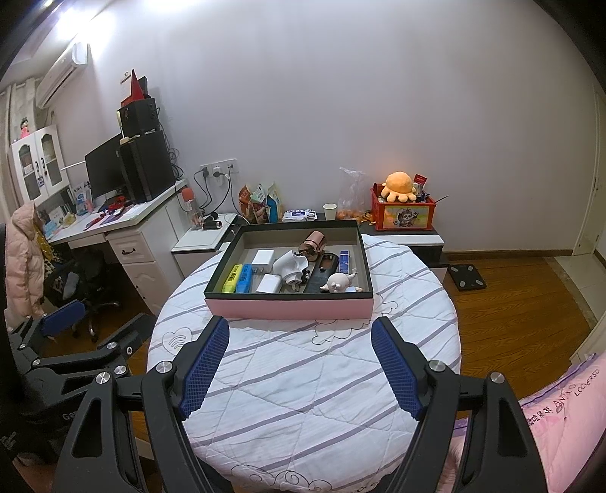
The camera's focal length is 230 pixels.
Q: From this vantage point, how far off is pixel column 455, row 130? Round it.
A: 38 inches.
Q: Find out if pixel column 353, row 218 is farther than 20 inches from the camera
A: Yes.
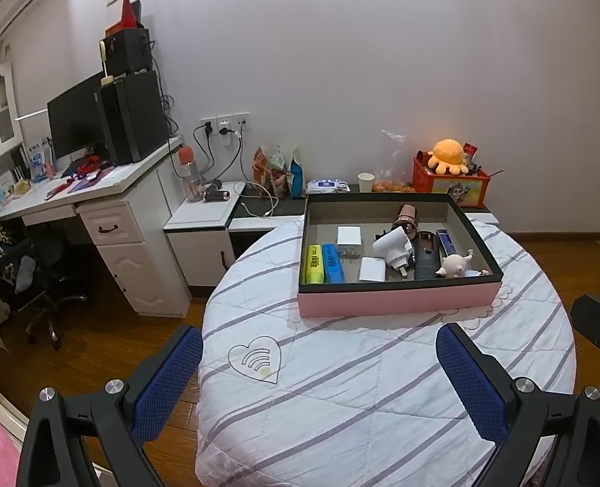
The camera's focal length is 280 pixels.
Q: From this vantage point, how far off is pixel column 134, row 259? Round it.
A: 41 inches.
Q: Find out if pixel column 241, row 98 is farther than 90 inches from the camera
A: No.
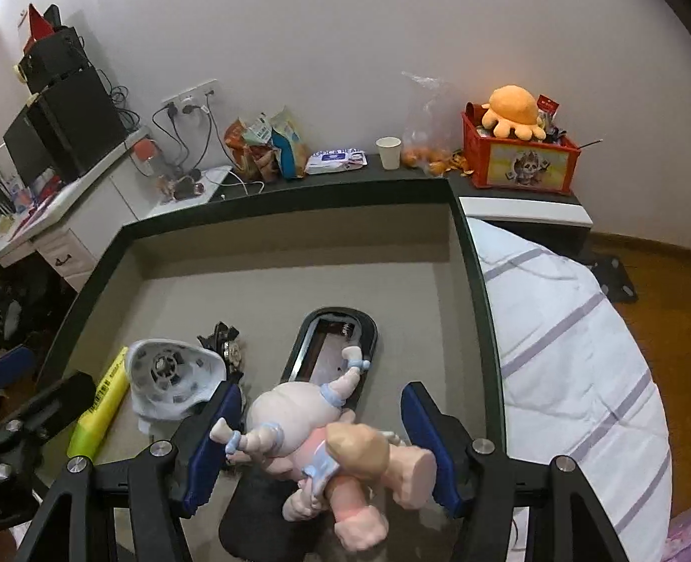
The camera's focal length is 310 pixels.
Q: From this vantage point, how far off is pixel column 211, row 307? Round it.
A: 9 inches.
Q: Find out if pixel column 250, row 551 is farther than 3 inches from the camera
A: Yes.
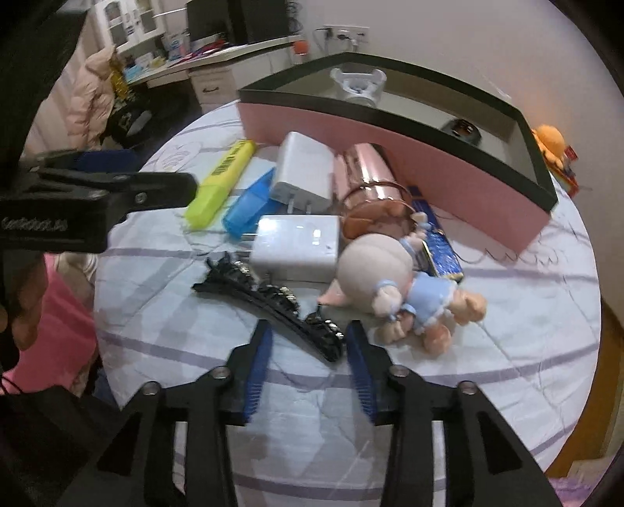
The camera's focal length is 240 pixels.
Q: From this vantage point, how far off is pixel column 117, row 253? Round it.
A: 6 inches.
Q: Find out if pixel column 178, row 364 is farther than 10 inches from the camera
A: No.
